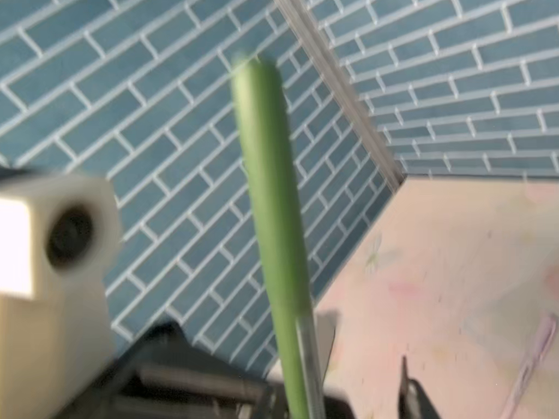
Find the depth of the spot at pixel (421, 322). Give it in centimeters. Use a full sentence.
=> The camera is separated from the spot at pixel (421, 322) by 55.6 centimetres.
Estimate how far from the lens the spot at pixel (242, 48) is. Give it in centimeters. Use a full sentence.
=> The estimated depth of the spot at pixel (242, 48) from the camera is 69.7 centimetres.
What's the depth of the spot at pixel (109, 53) in this frame? Give it in centimeters. Use a full sentence.
=> The spot at pixel (109, 53) is at a depth of 60.0 centimetres.
